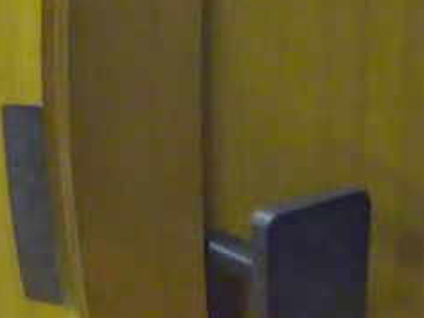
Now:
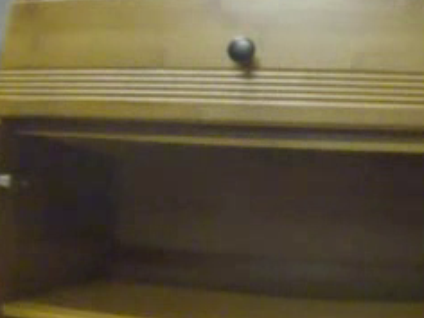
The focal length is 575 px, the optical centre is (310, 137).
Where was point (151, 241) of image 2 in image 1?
hidden
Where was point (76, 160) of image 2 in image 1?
out of view
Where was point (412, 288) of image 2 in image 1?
hidden
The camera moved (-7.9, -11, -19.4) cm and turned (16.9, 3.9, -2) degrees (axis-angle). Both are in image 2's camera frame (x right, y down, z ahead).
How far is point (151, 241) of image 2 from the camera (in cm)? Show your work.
Same point in image 1: hidden, so can't triangulate
Depth ≈ 92.9 cm
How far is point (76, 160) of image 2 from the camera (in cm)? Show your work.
Same point in image 1: out of view, so can't triangulate
Depth ≈ 78.7 cm
